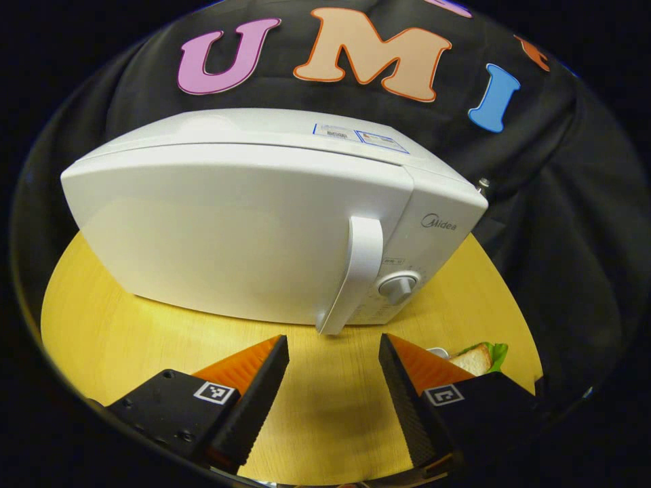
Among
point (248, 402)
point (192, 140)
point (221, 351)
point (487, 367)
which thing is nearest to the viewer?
point (248, 402)

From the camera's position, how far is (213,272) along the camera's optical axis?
0.18 m

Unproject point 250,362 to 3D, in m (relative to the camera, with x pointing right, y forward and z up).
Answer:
(-0.043, 0.100, -0.075)

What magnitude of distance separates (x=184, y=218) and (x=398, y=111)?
20.76 inches

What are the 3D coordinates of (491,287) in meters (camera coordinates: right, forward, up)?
(0.373, 0.375, -0.110)

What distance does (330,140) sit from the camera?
0.14 m

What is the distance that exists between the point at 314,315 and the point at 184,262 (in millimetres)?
163

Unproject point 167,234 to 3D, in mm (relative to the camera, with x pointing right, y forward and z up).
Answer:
(-133, 147, 10)

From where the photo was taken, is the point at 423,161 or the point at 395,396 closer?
the point at 395,396

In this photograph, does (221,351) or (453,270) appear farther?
(453,270)

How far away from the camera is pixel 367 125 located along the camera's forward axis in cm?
24.4

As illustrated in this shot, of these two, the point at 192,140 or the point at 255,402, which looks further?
the point at 192,140

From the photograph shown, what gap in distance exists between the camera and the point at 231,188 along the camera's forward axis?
120mm

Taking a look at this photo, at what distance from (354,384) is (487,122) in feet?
2.42

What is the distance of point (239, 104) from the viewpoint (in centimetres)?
41.6

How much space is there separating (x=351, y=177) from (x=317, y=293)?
0.14 metres

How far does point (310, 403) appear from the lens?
0.655 feet

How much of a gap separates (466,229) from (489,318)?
0.33 meters

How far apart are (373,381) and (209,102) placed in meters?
0.77

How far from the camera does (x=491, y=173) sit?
0.50 m

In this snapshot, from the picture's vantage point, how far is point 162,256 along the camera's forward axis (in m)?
0.17

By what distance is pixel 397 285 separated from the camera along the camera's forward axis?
0.19 meters

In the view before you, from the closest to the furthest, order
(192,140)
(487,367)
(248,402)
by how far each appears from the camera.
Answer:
(248,402)
(192,140)
(487,367)
